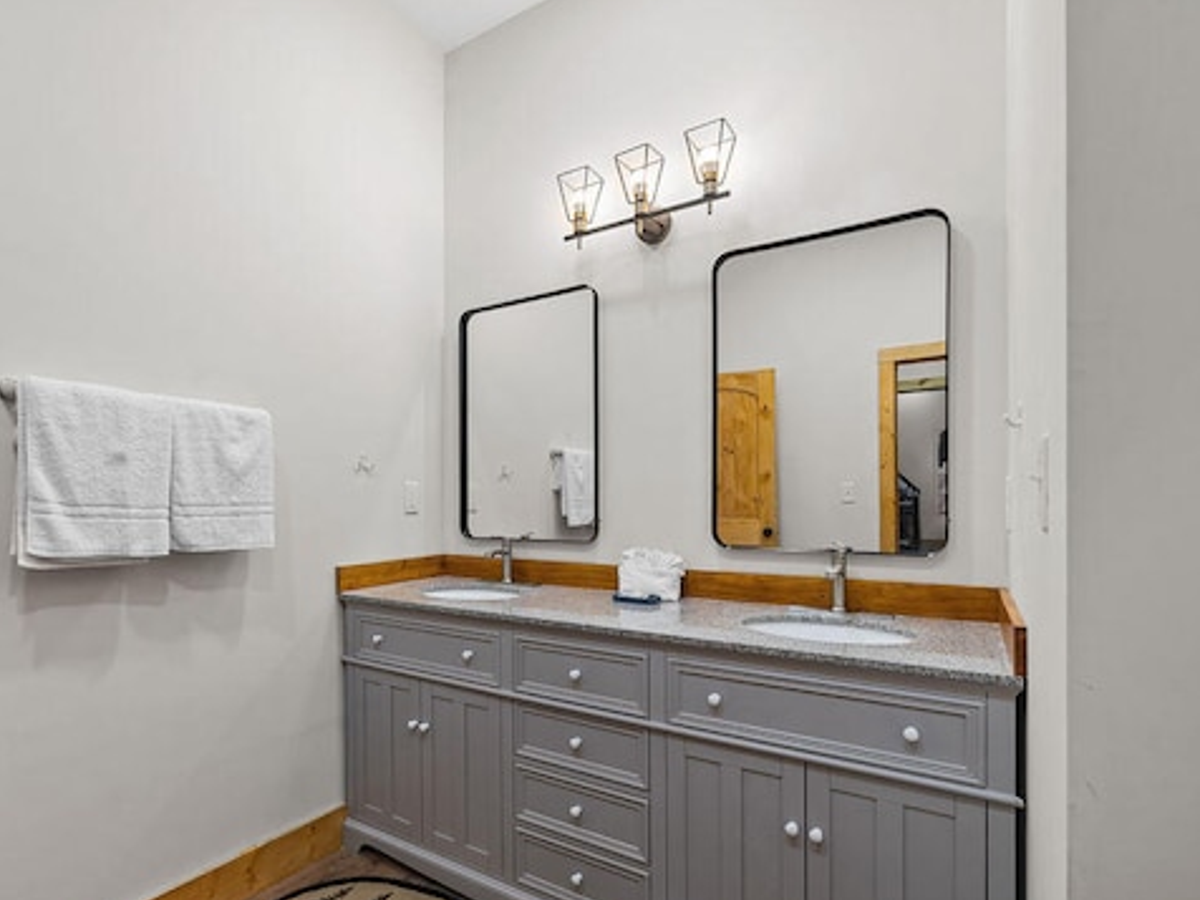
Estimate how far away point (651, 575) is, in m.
2.184
